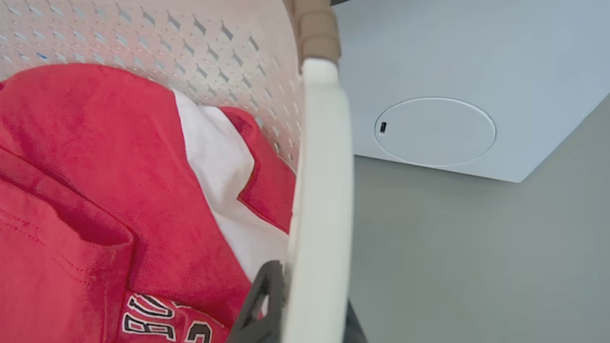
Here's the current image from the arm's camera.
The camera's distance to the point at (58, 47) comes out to 0.195 m.
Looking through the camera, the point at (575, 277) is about 0.269 m away.
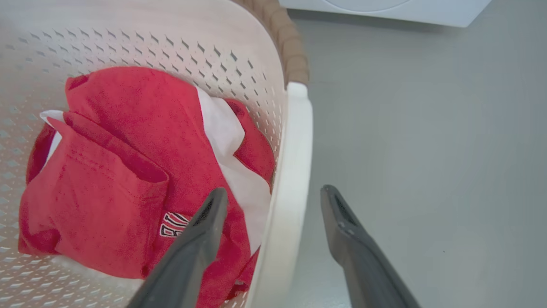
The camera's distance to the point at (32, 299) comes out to 0.156 m.
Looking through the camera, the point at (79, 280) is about 0.178 m away.
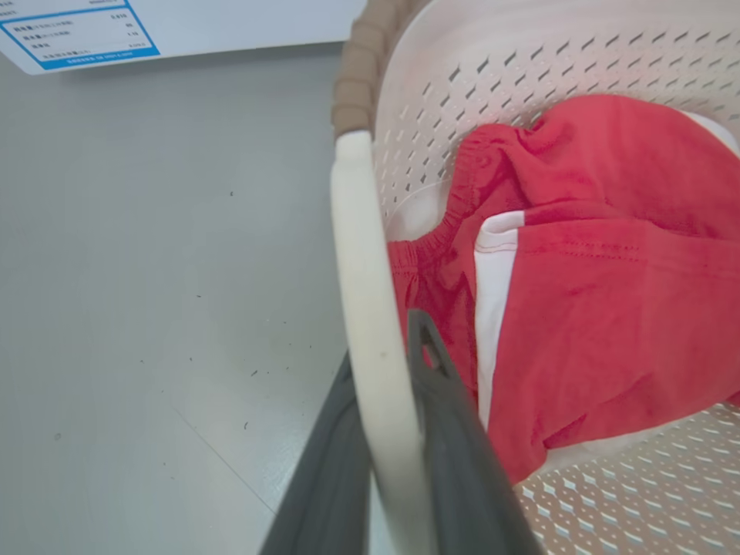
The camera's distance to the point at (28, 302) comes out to 0.249 m.
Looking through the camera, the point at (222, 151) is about 0.257 m away.
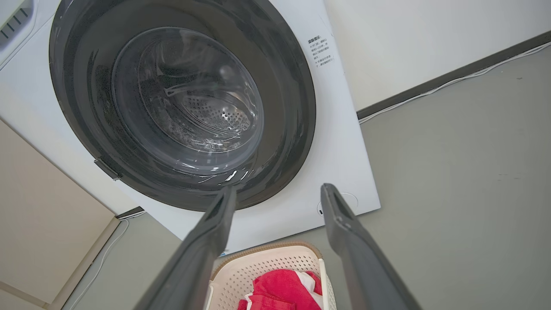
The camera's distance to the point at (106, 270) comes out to 1.168 m.
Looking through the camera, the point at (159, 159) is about 0.527 m away.
